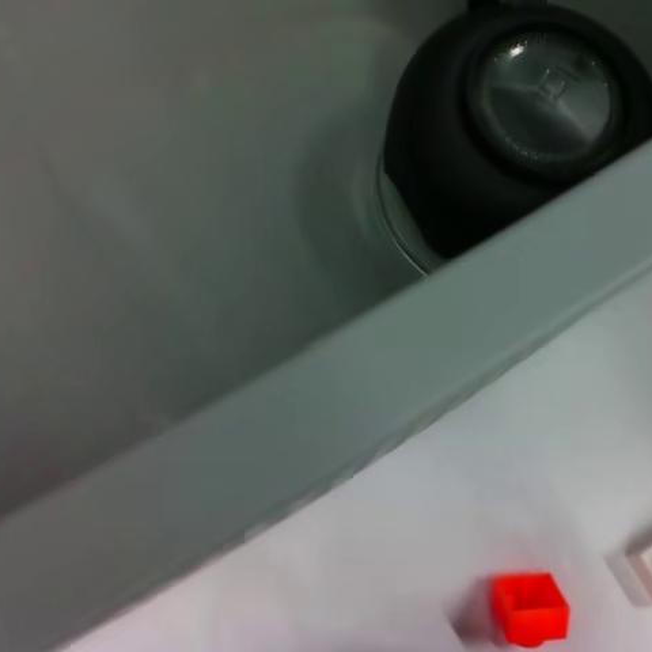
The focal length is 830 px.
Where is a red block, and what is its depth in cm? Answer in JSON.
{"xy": [529, 605], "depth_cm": 20.9}
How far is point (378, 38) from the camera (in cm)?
26.1
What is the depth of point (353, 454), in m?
0.069
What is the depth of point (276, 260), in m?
0.235
